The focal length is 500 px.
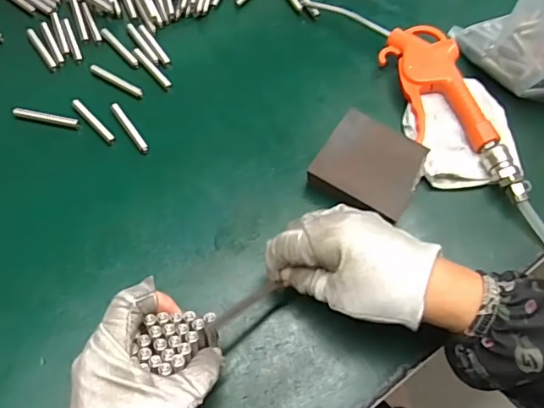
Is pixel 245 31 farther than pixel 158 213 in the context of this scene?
Yes

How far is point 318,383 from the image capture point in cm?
34.2

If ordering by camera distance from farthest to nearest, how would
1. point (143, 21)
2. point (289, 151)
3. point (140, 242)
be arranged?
point (143, 21) → point (289, 151) → point (140, 242)

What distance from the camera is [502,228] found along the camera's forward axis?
1.325 feet

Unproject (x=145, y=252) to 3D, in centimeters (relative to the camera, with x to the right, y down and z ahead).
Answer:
(-9.7, 3.8, 38.6)

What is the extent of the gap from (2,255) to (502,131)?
0.423m

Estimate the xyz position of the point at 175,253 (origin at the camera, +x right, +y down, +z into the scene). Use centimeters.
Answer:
(-7.4, 3.8, 38.6)

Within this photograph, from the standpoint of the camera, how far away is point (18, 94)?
457mm

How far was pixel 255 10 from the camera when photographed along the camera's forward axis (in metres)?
0.527

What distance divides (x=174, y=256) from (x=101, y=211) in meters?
0.073

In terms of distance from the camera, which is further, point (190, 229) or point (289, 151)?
point (289, 151)

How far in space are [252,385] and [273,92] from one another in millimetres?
265

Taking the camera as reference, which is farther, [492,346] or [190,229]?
[190,229]

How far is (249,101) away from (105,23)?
0.172 meters

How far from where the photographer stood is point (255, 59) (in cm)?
49.1

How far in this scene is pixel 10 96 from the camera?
0.455 meters

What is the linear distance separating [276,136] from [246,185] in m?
0.061

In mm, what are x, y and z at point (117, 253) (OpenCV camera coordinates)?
(-119, 38, 386)

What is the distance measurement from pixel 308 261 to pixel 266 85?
0.222m

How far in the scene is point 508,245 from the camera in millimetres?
395

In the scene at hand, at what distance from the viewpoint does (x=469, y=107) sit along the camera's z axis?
428mm

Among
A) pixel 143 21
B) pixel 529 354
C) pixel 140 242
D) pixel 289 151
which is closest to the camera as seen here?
pixel 529 354

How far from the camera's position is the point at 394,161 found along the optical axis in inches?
15.32
